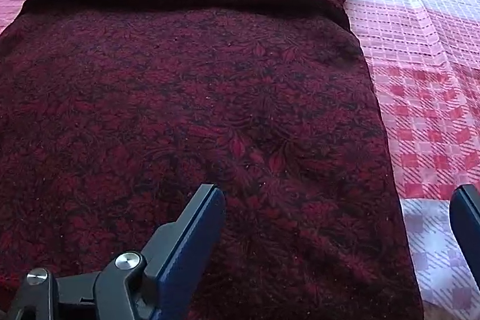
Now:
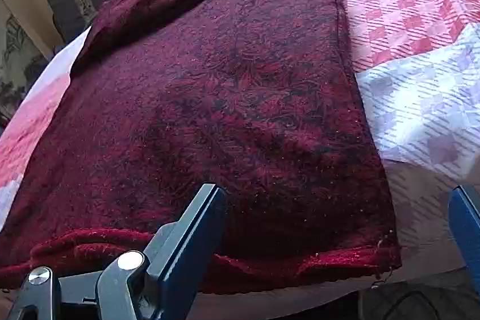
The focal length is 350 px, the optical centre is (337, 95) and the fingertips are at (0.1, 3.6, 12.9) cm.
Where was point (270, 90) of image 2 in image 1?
[311, 191]
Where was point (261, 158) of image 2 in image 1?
[309, 272]
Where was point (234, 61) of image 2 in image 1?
[264, 129]
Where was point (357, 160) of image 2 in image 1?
[412, 302]
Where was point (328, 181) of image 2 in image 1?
[380, 314]
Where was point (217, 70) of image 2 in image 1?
[241, 130]
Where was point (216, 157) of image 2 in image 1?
[256, 255]
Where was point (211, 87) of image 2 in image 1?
[237, 154]
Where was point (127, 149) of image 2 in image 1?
[128, 197]
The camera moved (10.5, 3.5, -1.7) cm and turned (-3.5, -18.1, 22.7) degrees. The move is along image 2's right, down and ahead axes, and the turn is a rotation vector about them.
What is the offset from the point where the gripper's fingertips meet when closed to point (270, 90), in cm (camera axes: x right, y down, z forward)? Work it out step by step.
In image 1: (311, 191)
Lens distortion: small
Without the rotation = (311, 191) rotated by (3.5, 18.1, -22.7) degrees = (457, 153)
Disparity in x = 457 - 270 = 187 px
Pixels from centre = 457 - 337 = 120 px
Depth = (focal length · move right - pixels from centre · move ahead) / disparity = (350 · 10.5 - 120 · (-1.7)) / 187 = (3675 - (-204)) / 187 = 3879 / 187 = 20.7 cm
Right of the camera = (x - centre x) · depth / focal length = (270 - 337) · 20.7 / 350 = -4.0 cm
Down from the camera = (y - centre y) · depth / focal length = (90 - 95) · 20.7 / 350 = -0.3 cm
From the fingertips = (right, down, depth) - fingertips = (-4.0, -0.3, 20.7) - (0.1, 3.6, 12.9) = (-4.1, -3.9, 7.8) cm
Would closing now pinch that exact spot? no
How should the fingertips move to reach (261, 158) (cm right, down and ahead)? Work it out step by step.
In image 1: (309, 272)
Lens distortion: noticeable, but triangulation still works here
Without the rotation = (309, 272) rotated by (3.5, 18.1, -22.7) degrees = (487, 230)
Disparity in x = 487 - 261 = 226 px
Pixels from centre = 487 - 337 = 150 px
Depth = (focal length · move right - pixels from centre · move ahead) / disparity = (350 · 10.5 - 150 · (-1.7)) / 226 = (3675 - (-255)) / 226 = 3930 / 226 = 17.4 cm
Right of the camera = (x - centre x) · depth / focal length = (261 - 337) · 17.4 / 350 = -3.8 cm
Down from the camera = (y - centre y) · depth / focal length = (158 - 95) · 17.4 / 350 = 3.1 cm
From the fingertips = (right, down, depth) - fingertips = (-3.8, 3.1, 17.4) - (0.1, 3.6, 12.9) = (-3.9, -0.5, 4.5) cm
Would closing now pinch that exact spot? no
